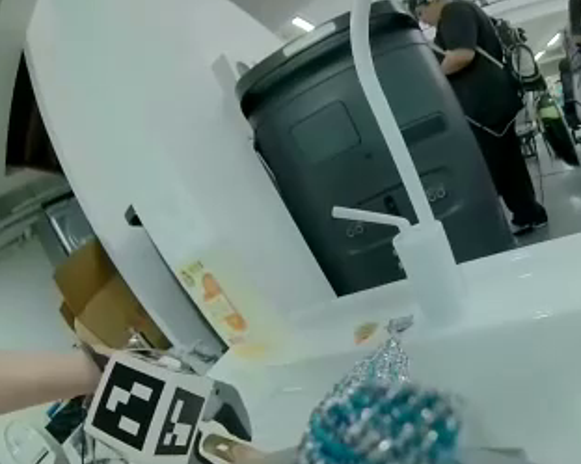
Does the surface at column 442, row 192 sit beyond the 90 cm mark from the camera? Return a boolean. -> False
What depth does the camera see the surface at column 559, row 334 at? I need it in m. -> Roughly 0.174 m from the viewpoint.
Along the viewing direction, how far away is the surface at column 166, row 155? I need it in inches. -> Roughly 22.3 in.
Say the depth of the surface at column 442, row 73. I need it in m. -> 0.642 m or so.
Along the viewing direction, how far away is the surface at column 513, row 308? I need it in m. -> It's 0.217 m away.
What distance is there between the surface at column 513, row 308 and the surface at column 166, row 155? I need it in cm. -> Somewhere around 61.8 cm.
